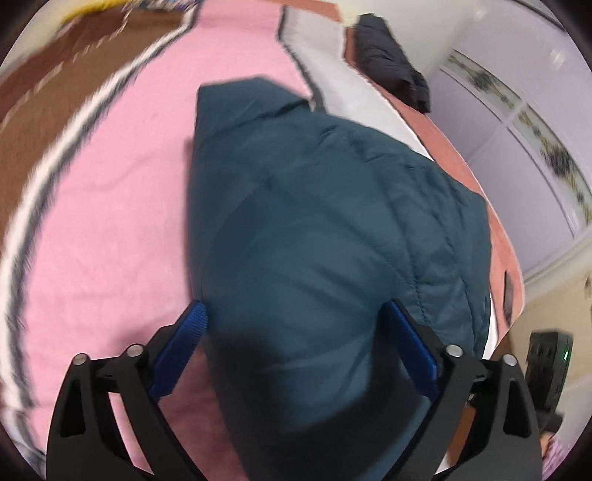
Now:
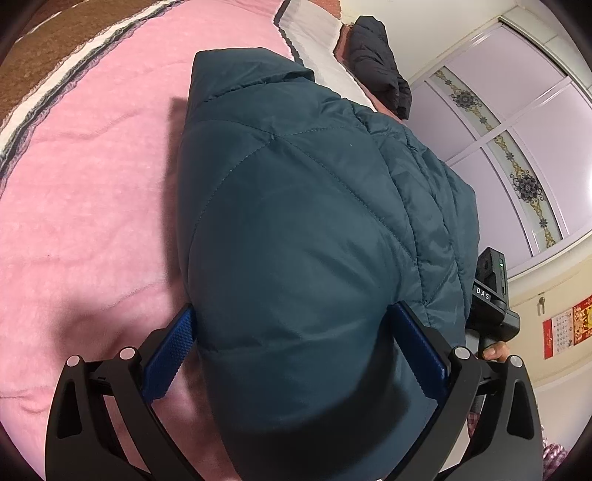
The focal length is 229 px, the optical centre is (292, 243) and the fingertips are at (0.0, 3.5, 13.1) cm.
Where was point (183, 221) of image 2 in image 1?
[193, 254]
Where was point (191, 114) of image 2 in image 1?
[195, 158]
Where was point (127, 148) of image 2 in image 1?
[144, 193]
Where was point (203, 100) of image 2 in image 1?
[206, 140]
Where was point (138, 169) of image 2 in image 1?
[156, 211]
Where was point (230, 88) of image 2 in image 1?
[230, 126]
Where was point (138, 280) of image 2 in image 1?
[161, 308]
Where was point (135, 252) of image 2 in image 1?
[158, 285]
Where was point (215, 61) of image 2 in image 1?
[216, 98]
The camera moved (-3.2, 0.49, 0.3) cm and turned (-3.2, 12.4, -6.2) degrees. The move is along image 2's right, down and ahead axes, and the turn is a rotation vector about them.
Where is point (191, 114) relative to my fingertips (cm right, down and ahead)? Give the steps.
Match in image 1: (195, 158)
Lens distortion: large, but it mostly cancels out here
Without the rotation = (195, 158) rotated by (3.2, -12.4, 6.2) degrees = (139, 117)
Disparity in x = 139 - 191 = -52 px
Pixels from centre = 139 - 292 = -153 px
Depth = (focal length × move right - pixels from centre × move ahead) / disparity = (229 × (-3.2) - (-153) × 0.3) / (-52) = (-732.8 - (-45.9)) / (-52) = -686.9 / (-52) = 13.2 cm
Right of the camera ≈ -7.1 cm
Down from the camera ≈ -9.1 cm
From the fingertips = (right, down, depth) - fingertips = (-7.1, -9.1, 13.2) - (0.0, 3.5, 13.1) = (-7.1, -12.6, 0.1) cm
Between the fingers? no
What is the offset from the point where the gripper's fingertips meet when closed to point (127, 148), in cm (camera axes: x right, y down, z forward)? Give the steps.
Match in image 1: (144, 193)
Lens distortion: too large to triangulate
Estimated depth ≈ 13.6 cm
Right of the camera ≈ -13.2 cm
Down from the camera ≈ -7.5 cm
From the fingertips = (right, down, depth) - fingertips = (-13.2, -7.5, 13.6) - (0.0, 3.5, 13.1) = (-13.2, -11.0, 0.5) cm
Between the fingers? no
